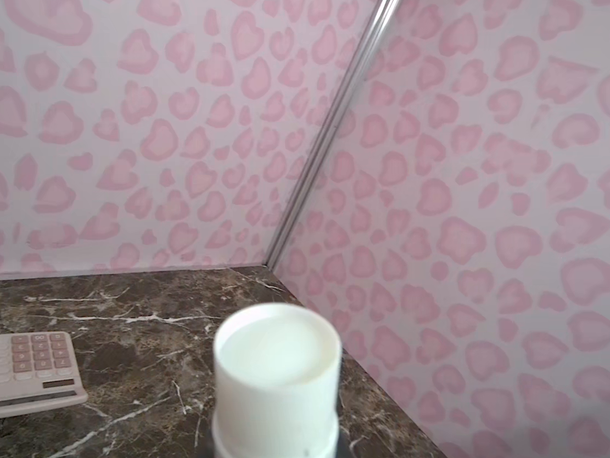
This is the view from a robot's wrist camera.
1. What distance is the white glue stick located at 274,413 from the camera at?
roughly 6.0 cm
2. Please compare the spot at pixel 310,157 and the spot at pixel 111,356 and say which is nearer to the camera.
the spot at pixel 111,356
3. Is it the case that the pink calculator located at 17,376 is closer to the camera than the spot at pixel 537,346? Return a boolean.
true
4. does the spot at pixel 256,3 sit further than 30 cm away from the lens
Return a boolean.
true
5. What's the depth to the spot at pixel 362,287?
roughly 87.3 cm
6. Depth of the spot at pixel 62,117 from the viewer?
roughly 51.9 cm
